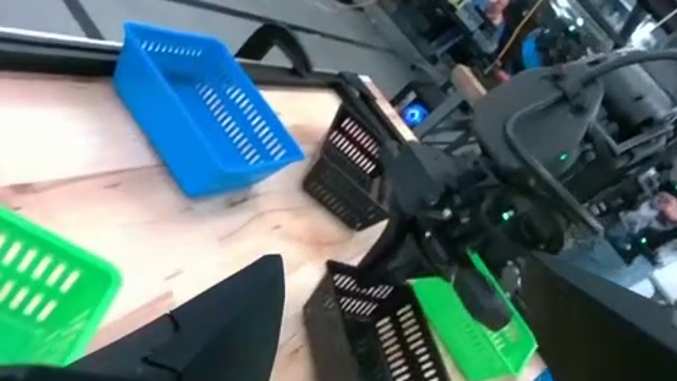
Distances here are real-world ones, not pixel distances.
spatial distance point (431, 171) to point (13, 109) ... 29.3cm
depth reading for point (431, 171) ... 33.5cm
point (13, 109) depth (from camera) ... 32.9cm
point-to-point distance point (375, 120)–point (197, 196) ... 43.3cm
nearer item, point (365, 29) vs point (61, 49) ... point (61, 49)
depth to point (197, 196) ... 39.2cm
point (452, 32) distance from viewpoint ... 496.2cm
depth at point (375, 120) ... 76.9cm
